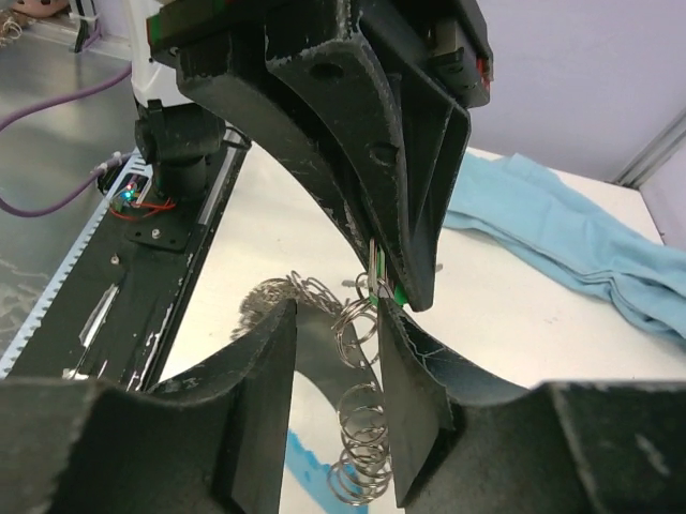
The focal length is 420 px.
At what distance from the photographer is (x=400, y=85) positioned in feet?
0.374

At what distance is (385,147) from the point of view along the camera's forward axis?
4.46 inches

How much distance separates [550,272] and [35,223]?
0.658 m

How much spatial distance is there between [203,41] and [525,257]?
0.583 m

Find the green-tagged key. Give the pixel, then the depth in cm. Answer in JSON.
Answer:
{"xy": [386, 287], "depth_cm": 15.3}

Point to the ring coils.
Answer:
[360, 321]

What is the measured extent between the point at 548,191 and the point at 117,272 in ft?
2.026

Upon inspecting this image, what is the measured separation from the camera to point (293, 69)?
89 mm

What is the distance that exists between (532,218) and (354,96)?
58.2 centimetres

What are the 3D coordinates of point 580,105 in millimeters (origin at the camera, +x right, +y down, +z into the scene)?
(412, -265, 719)

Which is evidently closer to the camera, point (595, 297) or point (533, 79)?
point (595, 297)

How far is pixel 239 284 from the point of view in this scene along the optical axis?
1.592 ft

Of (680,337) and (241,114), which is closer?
(241,114)

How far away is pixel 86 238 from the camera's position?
1.553 feet

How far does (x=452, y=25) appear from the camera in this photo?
0.116 m

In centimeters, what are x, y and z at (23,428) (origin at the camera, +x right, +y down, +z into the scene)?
(-2.5, 1.3, 3.2)

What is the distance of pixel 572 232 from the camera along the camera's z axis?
0.610m

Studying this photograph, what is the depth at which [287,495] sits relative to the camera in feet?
1.217

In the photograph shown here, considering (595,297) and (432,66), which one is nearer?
(432,66)
